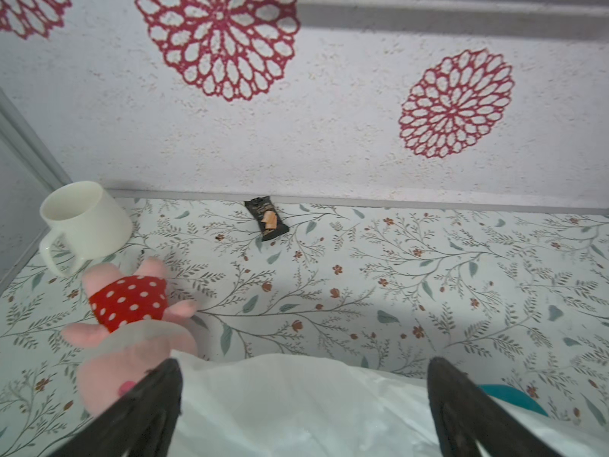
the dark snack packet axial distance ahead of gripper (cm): 36
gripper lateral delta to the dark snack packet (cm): 9 to the left
